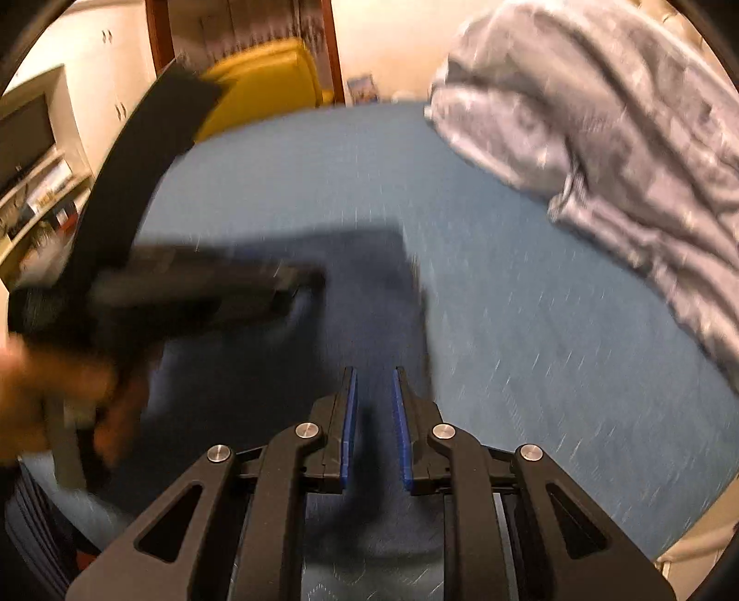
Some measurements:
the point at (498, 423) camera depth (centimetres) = 16.7
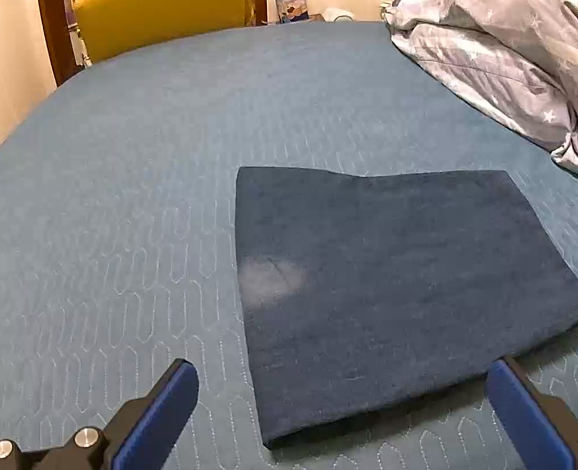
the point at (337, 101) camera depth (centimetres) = 65.8
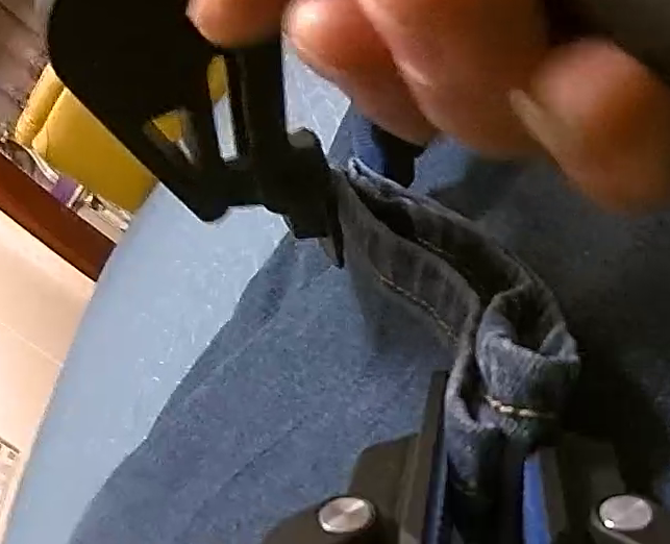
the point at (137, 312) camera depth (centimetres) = 61.1
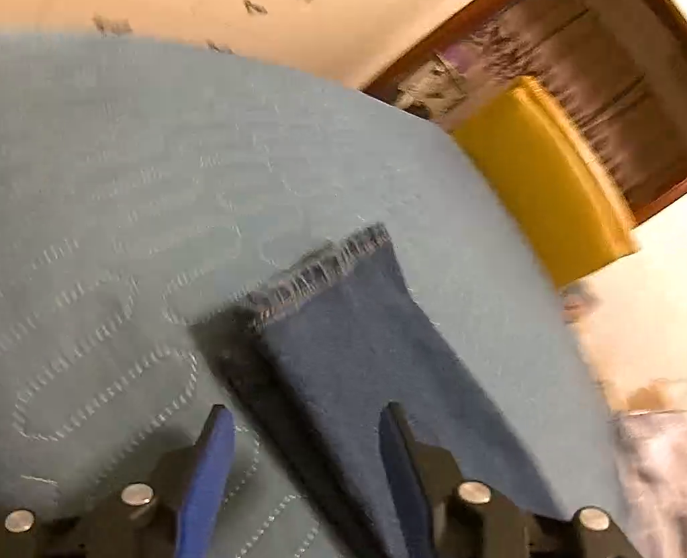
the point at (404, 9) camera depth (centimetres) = 188.4
